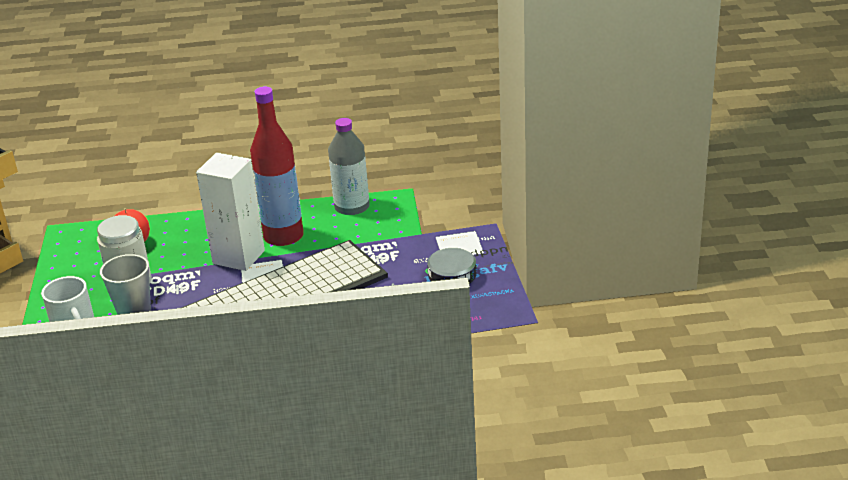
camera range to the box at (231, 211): 2.21 m
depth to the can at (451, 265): 2.20 m
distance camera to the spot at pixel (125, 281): 2.11 m
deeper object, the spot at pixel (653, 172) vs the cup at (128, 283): The spot at pixel (653, 172)
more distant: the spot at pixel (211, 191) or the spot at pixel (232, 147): The spot at pixel (232, 147)
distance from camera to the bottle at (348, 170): 2.36 m
